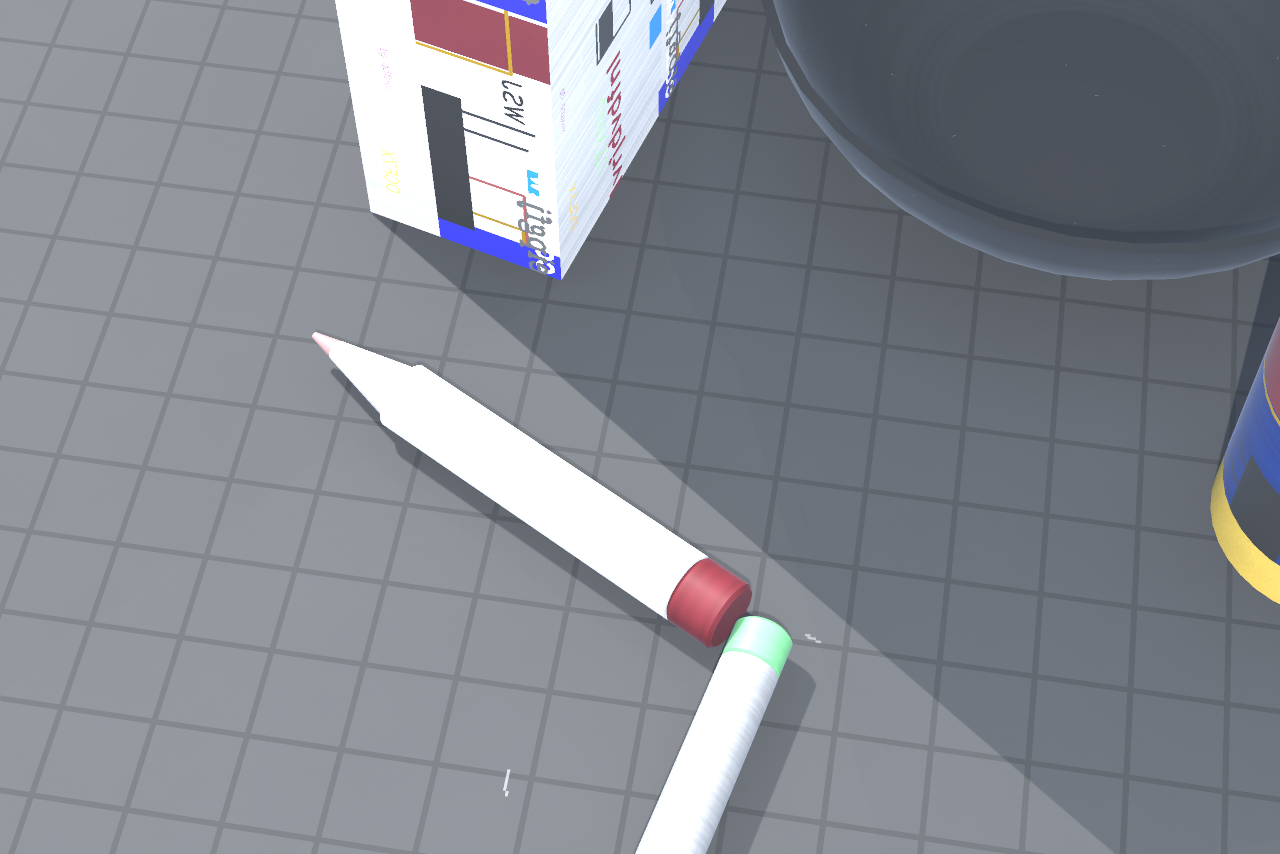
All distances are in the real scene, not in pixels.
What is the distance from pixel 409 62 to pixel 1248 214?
0.759 feet

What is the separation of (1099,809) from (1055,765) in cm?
1.5

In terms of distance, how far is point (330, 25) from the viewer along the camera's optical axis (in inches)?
25.78

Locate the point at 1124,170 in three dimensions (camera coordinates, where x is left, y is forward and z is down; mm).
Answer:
(-136, 617, -72)

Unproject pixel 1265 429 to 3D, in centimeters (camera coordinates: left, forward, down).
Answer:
(-14.6, 51.2, 0.1)

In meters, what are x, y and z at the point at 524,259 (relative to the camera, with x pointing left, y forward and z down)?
(0.032, 0.600, -0.046)

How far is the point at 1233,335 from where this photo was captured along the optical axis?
1.938 ft

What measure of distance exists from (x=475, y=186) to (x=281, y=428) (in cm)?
8.2

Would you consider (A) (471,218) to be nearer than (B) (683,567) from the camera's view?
No

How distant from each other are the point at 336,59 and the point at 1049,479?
244 mm

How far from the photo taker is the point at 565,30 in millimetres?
531

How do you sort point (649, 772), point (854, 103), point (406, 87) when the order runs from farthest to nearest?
point (854, 103) → point (406, 87) → point (649, 772)

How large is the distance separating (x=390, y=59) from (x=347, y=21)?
14mm

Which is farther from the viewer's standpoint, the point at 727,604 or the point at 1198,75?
the point at 1198,75

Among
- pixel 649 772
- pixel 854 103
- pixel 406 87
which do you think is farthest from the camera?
pixel 854 103

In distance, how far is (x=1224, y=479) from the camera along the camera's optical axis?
54.6 cm

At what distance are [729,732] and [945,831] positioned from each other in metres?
0.056

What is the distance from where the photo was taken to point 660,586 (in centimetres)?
53.1

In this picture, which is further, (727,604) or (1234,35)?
(1234,35)

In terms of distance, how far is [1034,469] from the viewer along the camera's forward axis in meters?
0.567

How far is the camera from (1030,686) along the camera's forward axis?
0.533 metres

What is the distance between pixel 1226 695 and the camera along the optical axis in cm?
53.1

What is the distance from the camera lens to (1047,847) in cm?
51.0
